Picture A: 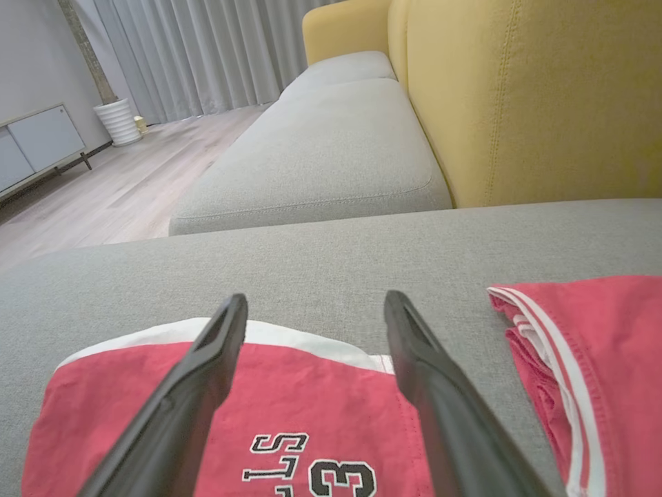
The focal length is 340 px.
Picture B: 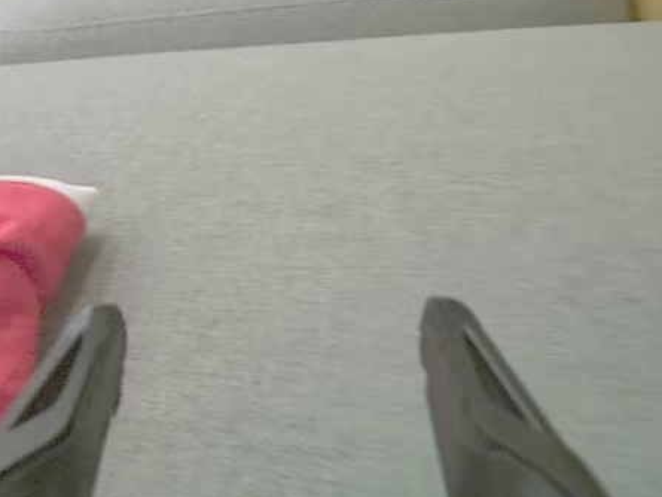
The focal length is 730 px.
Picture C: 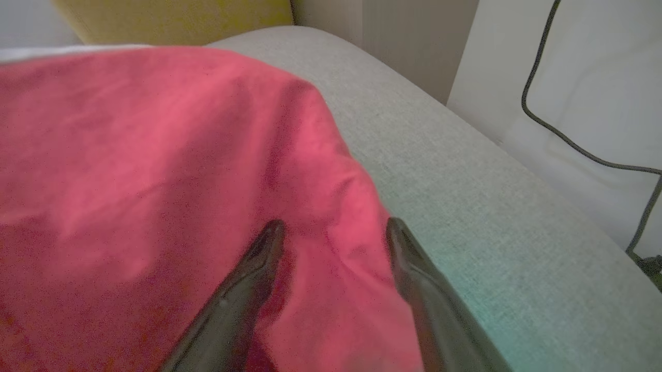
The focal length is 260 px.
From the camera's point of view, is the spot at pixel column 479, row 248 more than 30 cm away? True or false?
False
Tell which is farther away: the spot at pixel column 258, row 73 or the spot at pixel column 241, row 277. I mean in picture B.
The spot at pixel column 258, row 73
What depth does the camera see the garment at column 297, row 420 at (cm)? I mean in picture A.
Approx. 16.5 cm
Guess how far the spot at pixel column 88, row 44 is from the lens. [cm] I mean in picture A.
Approx. 288.4 cm
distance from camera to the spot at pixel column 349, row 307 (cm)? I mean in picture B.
Approx. 24.8 cm
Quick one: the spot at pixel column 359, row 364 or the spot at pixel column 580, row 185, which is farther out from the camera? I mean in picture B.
The spot at pixel column 580, row 185
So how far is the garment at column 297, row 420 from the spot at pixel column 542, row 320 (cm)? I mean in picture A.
Approx. 16.3 cm
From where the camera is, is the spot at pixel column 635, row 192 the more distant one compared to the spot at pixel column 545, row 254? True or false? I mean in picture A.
True
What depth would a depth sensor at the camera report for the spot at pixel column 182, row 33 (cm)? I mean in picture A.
Approx. 340.7 cm
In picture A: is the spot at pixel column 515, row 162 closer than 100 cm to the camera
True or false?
True
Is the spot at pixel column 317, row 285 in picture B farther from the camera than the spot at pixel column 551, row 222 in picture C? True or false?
True
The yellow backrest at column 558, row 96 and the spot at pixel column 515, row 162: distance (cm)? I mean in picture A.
Approx. 9.0 cm
